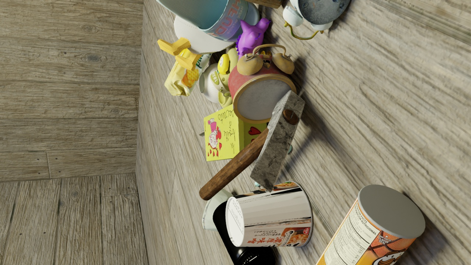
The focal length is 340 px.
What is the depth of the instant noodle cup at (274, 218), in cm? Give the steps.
Endpoints: (224, 215), (313, 215)
Actual size ≈ 16.1 cm
Apparent size = 313 - 224 = 89 px
Depth = focal length * actual size / apparent size = 340 * 16.1 / 89 = 61.5 cm
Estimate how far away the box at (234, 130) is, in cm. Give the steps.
Endpoints: (203, 126), (266, 126)
Actual size ≈ 14.9 cm
Apparent size = 266 - 203 = 63 px
Depth = focal length * actual size / apparent size = 340 * 14.9 / 63 = 80.4 cm
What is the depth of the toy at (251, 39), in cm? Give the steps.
Endpoints: (242, 20), (242, 56)
Actual size ≈ 7.5 cm
Apparent size = 56 - 20 = 36 px
Depth = focal length * actual size / apparent size = 340 * 7.5 / 36 = 70.8 cm
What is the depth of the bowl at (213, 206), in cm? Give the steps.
Endpoints: (224, 188), (205, 229)
Actual size ≈ 11.6 cm
Apparent size = sqrt((224 - 205)^2 + (229 - 188)^2) = 45 px
Depth = focal length * actual size / apparent size = 340 * 11.6 / 45 = 87.6 cm
